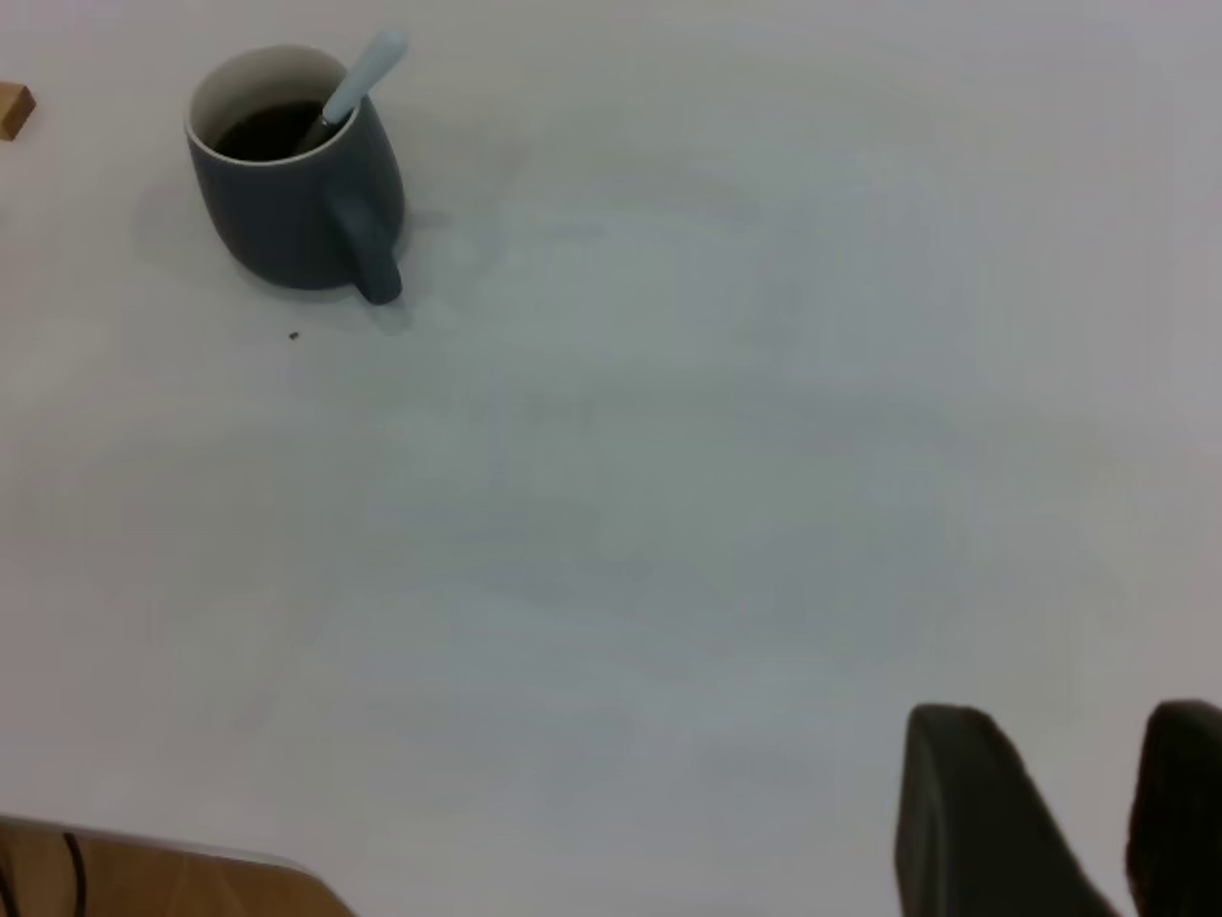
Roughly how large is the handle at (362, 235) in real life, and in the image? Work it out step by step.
Physical size ≈ 5.9 cm
Opposite edges: (343, 187), (388, 300)
Size in pixels = sqrt((388 - 343)^2 + (300 - 187)^2) = 122 px
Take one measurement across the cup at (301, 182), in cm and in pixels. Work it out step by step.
Physical size ≈ 9.0 cm
Opposite edges: (210, 213), (391, 152)
Size in pixels = sqrt((391 - 210)^2 + (213 - 152)^2) = 191 px
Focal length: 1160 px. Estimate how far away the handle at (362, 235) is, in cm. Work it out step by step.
Distance from the camera = focal length * physical size / size in pixels = 1160 * 5.9 / 122 = 56.1 cm
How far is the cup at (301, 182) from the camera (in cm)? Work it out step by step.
Distance from the camera = focal length * physical size / size in pixels = 1160 * 9.0 / 191 = 54.7 cm
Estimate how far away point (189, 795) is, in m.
0.46
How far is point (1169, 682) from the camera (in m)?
0.50
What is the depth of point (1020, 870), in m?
0.09
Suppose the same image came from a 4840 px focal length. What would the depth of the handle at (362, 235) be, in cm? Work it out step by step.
Distance from the camera = focal length * physical size / size in pixels = 4840 * 5.9 / 122 = 234.1 cm
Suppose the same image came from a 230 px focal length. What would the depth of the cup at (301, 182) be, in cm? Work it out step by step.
Distance from the camera = focal length * physical size / size in pixels = 230 * 9.0 / 191 = 10.8 cm
